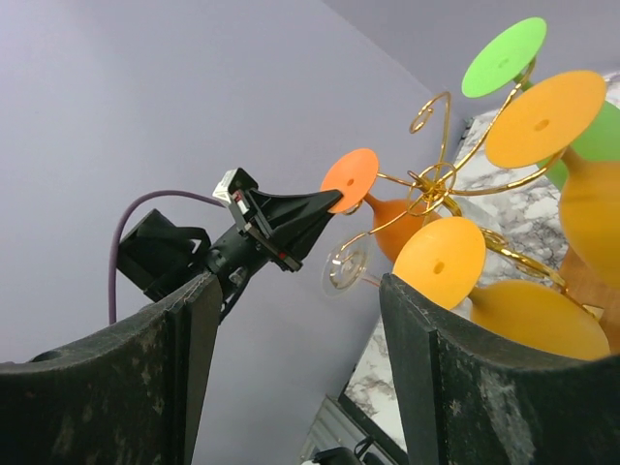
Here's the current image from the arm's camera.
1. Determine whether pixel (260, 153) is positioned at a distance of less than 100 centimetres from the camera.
Yep.
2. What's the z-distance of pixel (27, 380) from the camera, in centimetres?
That's 5.1 centimetres.
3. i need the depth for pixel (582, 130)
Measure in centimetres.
I'd estimate 21.0 centimetres.
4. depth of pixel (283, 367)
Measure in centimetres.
Looks like 80.2 centimetres.
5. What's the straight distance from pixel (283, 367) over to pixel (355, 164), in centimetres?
approx 55.2 centimetres
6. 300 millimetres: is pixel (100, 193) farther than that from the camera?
Yep.
